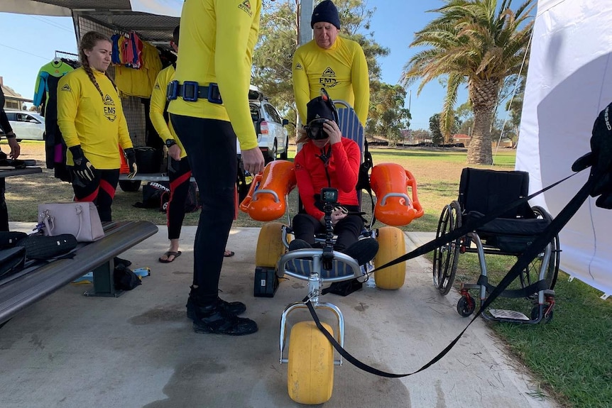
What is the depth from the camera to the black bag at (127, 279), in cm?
331.8
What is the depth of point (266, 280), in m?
3.303
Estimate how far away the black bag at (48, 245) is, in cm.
252.0
